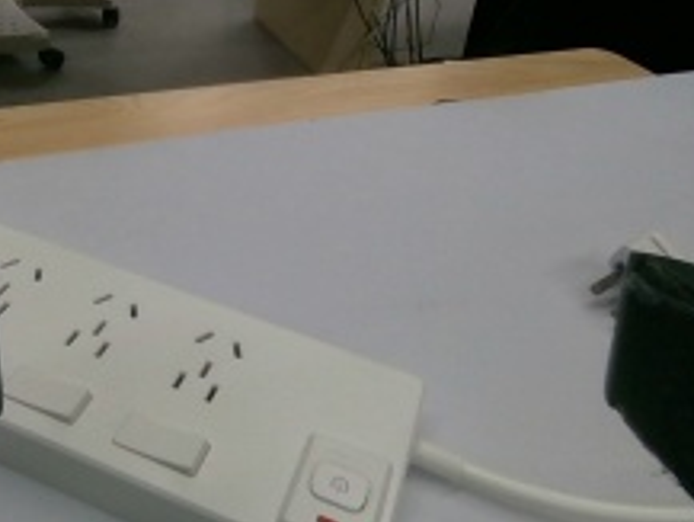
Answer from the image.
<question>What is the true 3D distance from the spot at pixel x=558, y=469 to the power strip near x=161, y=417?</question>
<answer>15.5 cm.</answer>
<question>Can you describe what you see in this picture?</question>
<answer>A white power strip with several sockets and switches lies on a pale tabletop with a wooden edge, with a plug partly hidden behind a dark gripper finger on the right and an office floor in the background.</answer>
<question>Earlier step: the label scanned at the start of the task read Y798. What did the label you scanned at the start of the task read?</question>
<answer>It read Y798.</answer>
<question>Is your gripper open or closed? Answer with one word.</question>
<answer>Open</answer>
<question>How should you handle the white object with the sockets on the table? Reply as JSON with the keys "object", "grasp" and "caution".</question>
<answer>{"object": "white power strip", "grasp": "grip it across its narrow sides, clear of the switches", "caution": "avoid pulling on the cord or putting anything into the sockets"}</answer>
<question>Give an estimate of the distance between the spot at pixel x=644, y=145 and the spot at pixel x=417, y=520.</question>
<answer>36.6 cm.</answer>
